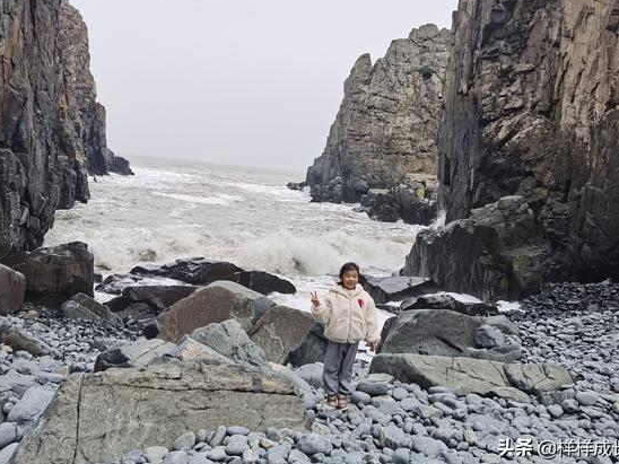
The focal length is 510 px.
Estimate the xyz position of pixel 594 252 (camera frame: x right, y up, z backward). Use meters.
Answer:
(8.54, -0.61, -15.14)

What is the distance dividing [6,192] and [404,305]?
1382 cm

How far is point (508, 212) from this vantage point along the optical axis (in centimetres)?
1574

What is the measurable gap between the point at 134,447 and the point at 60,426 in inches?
23.3

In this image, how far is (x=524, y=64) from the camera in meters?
20.4

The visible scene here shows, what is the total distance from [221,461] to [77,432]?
1.16 meters

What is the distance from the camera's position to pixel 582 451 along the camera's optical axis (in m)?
4.93

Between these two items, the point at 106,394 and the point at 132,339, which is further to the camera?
the point at 132,339

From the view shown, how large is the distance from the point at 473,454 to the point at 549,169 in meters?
16.6

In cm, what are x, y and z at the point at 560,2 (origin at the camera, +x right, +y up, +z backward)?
(947, 864, -1900)

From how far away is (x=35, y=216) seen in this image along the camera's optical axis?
21.8m

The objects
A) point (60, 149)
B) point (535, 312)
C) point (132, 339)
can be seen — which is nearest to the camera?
point (132, 339)

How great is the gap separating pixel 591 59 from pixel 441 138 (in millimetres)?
15302

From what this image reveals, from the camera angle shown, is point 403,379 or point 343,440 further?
point 403,379

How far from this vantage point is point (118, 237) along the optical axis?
25.8 m

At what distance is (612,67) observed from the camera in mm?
15248

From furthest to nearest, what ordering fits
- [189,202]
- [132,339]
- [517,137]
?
[189,202], [517,137], [132,339]

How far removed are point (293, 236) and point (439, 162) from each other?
1065 centimetres

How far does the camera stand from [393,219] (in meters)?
47.6

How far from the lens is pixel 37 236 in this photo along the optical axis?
902 inches

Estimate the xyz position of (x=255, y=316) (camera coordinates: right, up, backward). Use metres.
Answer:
(-0.97, -1.54, -9.35)

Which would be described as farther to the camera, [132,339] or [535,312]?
[535,312]

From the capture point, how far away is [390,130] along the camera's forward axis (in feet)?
203
